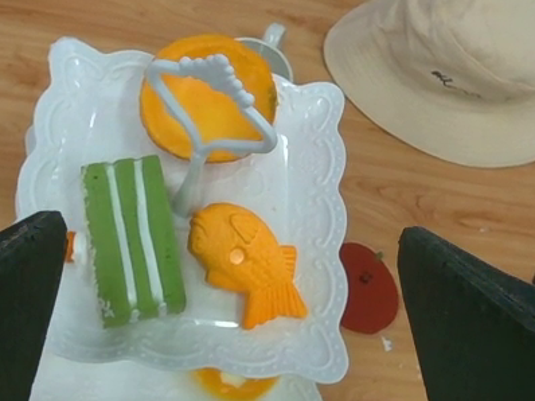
Input: The hat vs the cake slice: which is smaller in real life?
A. the hat B. the cake slice
Output: B. the cake slice
Input: Look at the round pastry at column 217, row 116. Is the hat farther from the camera than that, or closer?
A. farther B. closer
Output: A. farther
Input: On the screen, to get to the round pastry, which vertical direction does the cake slice need to take?
A. up B. down
Output: A. up
Input: With respect to the picture, does the hat head down or up to reach the cake slice?
A. down B. up
Output: A. down
Input: Is the hat on the right-hand or left-hand side of the round pastry in this picture?
A. right B. left
Output: A. right
Input: which way does the cake slice need to move to get to the hat? left or right?
A. left B. right
Output: B. right
